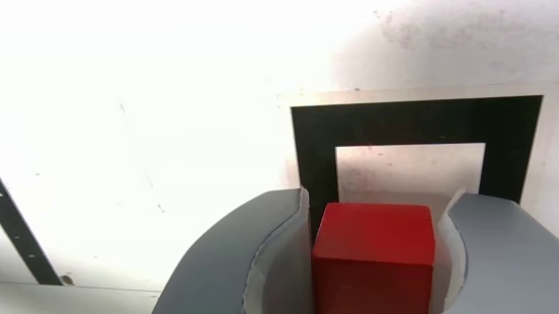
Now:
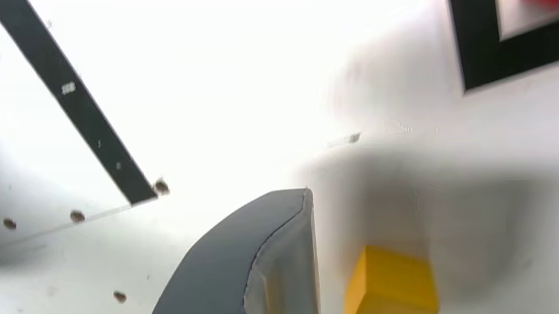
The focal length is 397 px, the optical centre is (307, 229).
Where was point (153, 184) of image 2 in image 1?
[60, 276]
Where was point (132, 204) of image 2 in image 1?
[39, 283]
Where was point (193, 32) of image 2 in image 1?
[108, 194]
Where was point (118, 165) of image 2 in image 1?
[32, 256]
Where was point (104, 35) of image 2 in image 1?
[33, 173]
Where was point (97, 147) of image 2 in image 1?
[15, 239]
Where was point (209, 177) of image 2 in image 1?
[108, 285]
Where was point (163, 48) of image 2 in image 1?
[82, 195]
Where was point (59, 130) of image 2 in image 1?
out of view
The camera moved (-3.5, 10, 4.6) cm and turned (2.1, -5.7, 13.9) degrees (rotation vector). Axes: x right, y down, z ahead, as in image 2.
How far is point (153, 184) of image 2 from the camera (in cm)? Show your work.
In image 1: (60, 276)
Lens distortion: small
Without the rotation = (60, 276) rotated by (-2.1, 5.7, -13.9) degrees = (129, 339)
Shift in y = 339 - 184 = 155 px
Pixels from centre = 339 - 229 = 110 px
Depth = (focal length * move down - pixels from centre * move ahead) / shift = (397 * 10 - 110 * 4.6) / 155 = (3970 - 506) / 155 = 3464 / 155 = 22.3 cm
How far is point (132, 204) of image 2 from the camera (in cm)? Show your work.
In image 1: (39, 283)
Lens distortion: small
Without the rotation = (39, 283) rotated by (-2.1, 5.7, -13.9) degrees = (112, 350)
Shift in y = 350 - 204 = 146 px
Pixels from centre = 350 - 229 = 121 px
Depth = (focal length * move down - pixels from centre * move ahead) / shift = (397 * 10 - 121 * 4.6) / 146 = (3970 - 556.6) / 146 = 3413.4 / 146 = 23.4 cm
